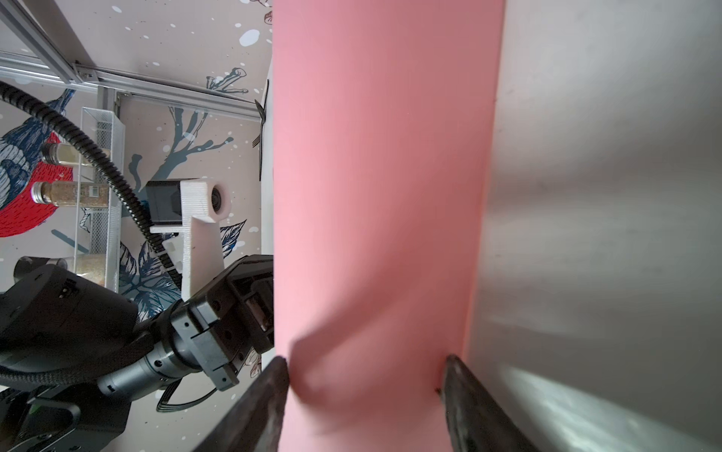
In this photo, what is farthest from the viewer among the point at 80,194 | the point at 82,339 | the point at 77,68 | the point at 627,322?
the point at 77,68

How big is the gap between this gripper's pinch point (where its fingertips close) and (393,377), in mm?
8

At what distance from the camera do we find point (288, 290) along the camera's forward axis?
0.09 metres

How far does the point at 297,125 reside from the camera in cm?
7.7

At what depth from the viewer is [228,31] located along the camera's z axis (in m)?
0.53

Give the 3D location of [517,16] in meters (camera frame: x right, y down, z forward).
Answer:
(0.047, -0.058, 0.077)

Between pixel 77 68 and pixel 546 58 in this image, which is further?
pixel 77 68

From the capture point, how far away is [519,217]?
0.275 ft

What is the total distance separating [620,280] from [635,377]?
0.071 ft

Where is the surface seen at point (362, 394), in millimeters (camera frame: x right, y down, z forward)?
(0, 61, 97)

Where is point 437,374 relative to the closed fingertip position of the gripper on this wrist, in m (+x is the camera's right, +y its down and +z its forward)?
(0.024, 0.004, 0.005)

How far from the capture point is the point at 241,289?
7.74 inches

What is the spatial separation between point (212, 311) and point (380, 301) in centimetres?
13.7

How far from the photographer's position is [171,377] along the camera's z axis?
209mm

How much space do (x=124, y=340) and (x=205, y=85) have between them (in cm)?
71.3

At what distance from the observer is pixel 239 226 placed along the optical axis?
778 millimetres

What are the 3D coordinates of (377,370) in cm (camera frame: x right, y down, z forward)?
(0.6, 5.2, 9.5)

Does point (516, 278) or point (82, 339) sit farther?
point (82, 339)

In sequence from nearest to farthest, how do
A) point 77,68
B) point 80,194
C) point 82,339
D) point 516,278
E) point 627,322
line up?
point 627,322 < point 516,278 < point 82,339 < point 80,194 < point 77,68

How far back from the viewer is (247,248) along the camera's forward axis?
0.79m

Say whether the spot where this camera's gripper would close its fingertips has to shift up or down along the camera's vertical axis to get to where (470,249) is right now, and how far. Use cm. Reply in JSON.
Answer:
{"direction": "up", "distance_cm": 4.2}

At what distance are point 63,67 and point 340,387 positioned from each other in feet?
2.93

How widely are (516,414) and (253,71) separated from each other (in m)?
0.77

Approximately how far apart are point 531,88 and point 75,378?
0.30m

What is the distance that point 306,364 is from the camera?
0.314 feet

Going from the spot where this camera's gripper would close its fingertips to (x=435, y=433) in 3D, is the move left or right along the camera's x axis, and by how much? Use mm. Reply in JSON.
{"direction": "right", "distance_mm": 24}

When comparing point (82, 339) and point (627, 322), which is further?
point (82, 339)
